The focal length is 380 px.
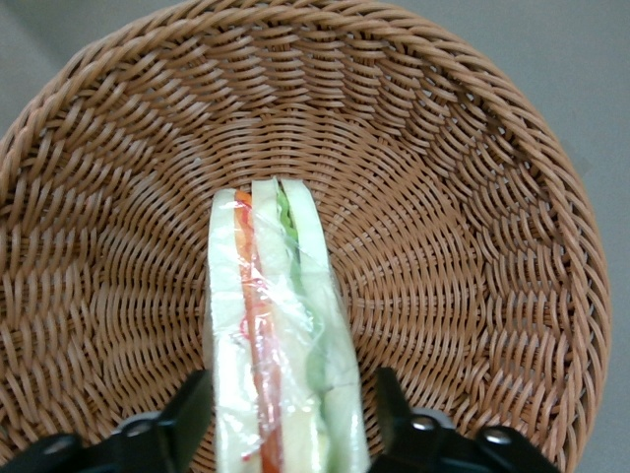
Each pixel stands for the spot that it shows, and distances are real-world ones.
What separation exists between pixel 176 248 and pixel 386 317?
12.2 cm

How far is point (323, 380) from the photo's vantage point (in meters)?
0.129

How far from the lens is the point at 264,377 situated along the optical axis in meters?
0.129

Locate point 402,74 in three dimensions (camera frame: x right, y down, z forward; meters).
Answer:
(0.040, -0.081, 0.182)

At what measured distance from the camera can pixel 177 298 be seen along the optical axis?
210 mm

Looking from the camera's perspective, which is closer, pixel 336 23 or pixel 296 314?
pixel 296 314

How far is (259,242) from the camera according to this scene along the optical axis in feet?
0.519

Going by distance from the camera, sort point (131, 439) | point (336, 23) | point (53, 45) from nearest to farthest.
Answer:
1. point (131, 439)
2. point (336, 23)
3. point (53, 45)

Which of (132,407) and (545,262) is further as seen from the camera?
(132,407)

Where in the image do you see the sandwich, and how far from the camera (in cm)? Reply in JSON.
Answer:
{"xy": [281, 335], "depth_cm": 13.6}

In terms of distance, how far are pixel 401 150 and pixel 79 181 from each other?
6.78 inches

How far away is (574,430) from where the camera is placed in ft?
0.552

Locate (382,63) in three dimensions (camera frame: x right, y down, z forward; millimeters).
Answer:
(31, -86, 182)

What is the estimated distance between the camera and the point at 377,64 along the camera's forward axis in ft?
0.603

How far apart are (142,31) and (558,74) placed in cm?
22.9

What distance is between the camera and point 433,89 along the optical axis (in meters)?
0.179

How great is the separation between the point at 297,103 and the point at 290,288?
0.371 feet

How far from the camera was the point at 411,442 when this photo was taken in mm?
101
